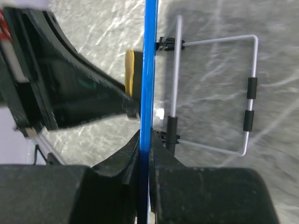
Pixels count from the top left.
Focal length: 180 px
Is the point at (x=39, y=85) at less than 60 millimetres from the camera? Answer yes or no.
no

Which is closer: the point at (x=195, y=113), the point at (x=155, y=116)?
the point at (x=195, y=113)

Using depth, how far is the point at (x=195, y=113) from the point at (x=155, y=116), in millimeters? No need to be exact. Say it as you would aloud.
seventy-seven millimetres

